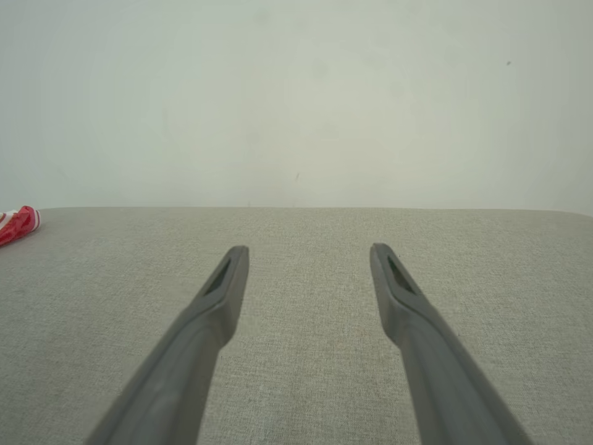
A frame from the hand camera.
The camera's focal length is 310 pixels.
(1) depth of the spot at pixel (575, 365)
No need to be exact. Use a full sentence.
Solution: The depth at the spot at pixel (575, 365) is 19 centimetres.
(2) For this image, is the spot at pixel (332, 36) less than 95 centimetres away from the camera? (yes/no)
Solution: Yes
(3) Taking depth into account, what's the distance between the spot at pixel (356, 368) and the spot at pixel (424, 404)? No need to be exact. Use a full sentence.
Solution: A straight line from the spot at pixel (356, 368) to the spot at pixel (424, 404) would be 16 centimetres long.
(4) How much more distant than the spot at pixel (356, 368) is the spot at pixel (314, 19)? No need to be exact. Use a full sentence.
Solution: The distance from the camera to the spot at pixel (314, 19) exceeds that to the spot at pixel (356, 368) by 34 centimetres.
(5) What's the straight distance from the spot at pixel (575, 365) over to the spot at pixel (332, 36)? No need to be exact. Use a full sentence.
Solution: The distance of the spot at pixel (575, 365) from the spot at pixel (332, 36) is about 58 centimetres.
